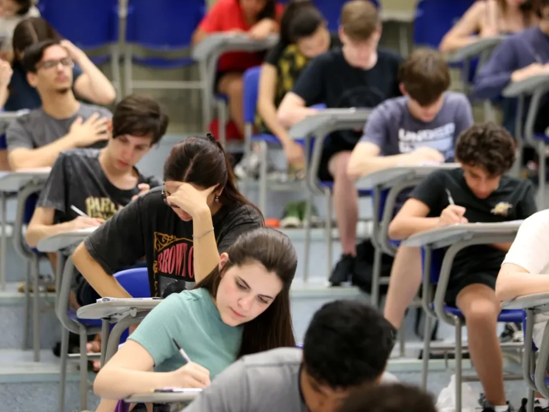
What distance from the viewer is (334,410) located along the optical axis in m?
3.00

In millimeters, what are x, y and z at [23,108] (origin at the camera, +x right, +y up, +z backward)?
(-1081, 421, -8644)

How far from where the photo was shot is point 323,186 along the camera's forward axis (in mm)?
8429

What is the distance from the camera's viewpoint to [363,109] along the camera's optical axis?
859cm

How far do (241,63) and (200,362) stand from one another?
23.2ft

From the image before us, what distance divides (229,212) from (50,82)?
2781 millimetres

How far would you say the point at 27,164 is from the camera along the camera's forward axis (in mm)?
7401

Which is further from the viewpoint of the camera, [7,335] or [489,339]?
[7,335]

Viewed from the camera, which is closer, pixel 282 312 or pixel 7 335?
pixel 282 312

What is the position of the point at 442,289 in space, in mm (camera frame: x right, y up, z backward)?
(495, -248, -5924)

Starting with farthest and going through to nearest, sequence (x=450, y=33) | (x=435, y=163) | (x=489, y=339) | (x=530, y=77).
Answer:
(x=450, y=33) → (x=530, y=77) → (x=435, y=163) → (x=489, y=339)

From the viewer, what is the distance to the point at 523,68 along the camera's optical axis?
9512 millimetres

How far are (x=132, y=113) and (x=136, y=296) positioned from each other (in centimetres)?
101

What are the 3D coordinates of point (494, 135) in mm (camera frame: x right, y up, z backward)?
(669, 215, -6104)

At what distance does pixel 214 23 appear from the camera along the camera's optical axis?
10.9 m

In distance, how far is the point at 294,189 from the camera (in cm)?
984

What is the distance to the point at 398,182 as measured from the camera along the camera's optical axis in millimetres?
7003

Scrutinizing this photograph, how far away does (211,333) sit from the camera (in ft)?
12.6

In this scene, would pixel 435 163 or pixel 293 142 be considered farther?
pixel 293 142

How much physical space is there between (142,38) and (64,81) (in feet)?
12.2

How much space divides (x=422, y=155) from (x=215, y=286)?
3.59 meters

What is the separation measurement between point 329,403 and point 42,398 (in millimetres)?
3436

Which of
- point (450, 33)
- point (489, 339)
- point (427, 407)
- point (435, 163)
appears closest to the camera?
point (427, 407)
